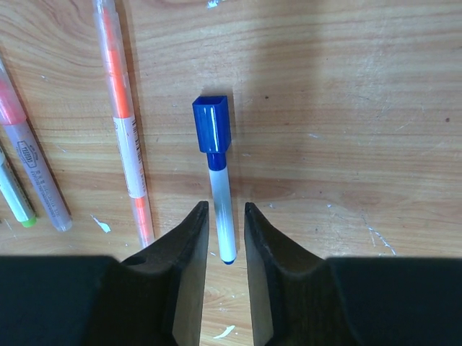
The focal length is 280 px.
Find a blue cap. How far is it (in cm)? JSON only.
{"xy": [211, 111], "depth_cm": 11.4}
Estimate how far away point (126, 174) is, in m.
0.151
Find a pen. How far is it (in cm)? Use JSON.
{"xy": [106, 17], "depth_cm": 11.0}
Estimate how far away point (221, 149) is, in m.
0.124
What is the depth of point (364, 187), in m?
0.132
